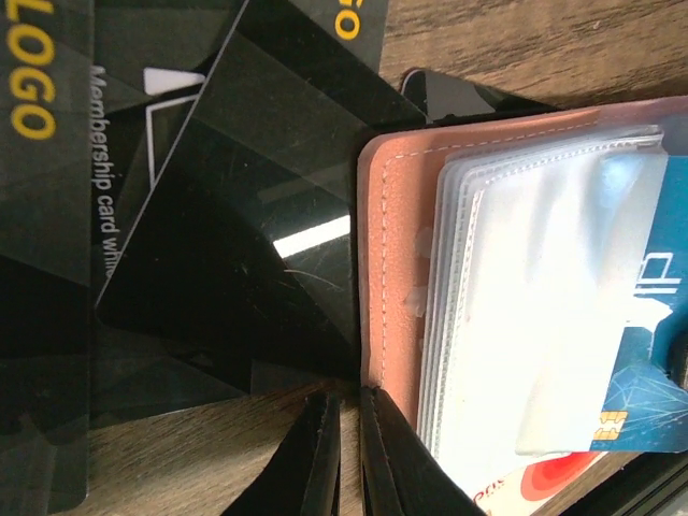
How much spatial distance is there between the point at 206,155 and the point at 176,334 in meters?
0.03

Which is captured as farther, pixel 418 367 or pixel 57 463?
pixel 418 367

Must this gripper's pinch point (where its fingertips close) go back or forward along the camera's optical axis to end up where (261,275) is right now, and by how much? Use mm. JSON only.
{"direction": "back", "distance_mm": 22}

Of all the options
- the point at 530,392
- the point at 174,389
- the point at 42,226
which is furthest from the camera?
the point at 530,392

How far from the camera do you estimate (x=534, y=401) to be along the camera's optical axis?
0.348ft

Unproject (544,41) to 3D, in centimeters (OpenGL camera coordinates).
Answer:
(3.8, 4.2, -8.0)

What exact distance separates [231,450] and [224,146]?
0.06 metres

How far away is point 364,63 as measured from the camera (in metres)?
0.07

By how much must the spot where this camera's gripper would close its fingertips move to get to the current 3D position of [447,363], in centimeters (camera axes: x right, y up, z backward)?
(2.0, 1.4, 0.9)

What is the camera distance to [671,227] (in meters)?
0.09

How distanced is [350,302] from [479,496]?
0.11 m

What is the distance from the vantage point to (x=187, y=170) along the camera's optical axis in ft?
0.20

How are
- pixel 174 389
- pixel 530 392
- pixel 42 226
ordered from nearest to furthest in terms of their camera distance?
pixel 42 226
pixel 174 389
pixel 530 392

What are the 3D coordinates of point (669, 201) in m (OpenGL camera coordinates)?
(0.067, 0.013, -0.087)

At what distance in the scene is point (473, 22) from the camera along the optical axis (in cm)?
7.2

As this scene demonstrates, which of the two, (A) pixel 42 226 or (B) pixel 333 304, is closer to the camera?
(A) pixel 42 226

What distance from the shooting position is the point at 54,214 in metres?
0.06

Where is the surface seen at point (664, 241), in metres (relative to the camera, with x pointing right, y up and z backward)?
(0.070, 0.005, -0.092)

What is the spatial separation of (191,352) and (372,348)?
0.04 m

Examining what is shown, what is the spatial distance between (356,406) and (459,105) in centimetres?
6.9

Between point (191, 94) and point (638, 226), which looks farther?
point (638, 226)

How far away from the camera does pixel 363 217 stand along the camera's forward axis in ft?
0.24

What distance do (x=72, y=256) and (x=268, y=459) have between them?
0.203 ft

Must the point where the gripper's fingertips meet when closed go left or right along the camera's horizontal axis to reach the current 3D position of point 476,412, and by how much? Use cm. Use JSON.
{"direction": "right", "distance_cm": 2.9}

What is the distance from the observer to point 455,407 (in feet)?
0.31

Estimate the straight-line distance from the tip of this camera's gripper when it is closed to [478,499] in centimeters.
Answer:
8.9

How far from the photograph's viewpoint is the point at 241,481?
9.4 centimetres
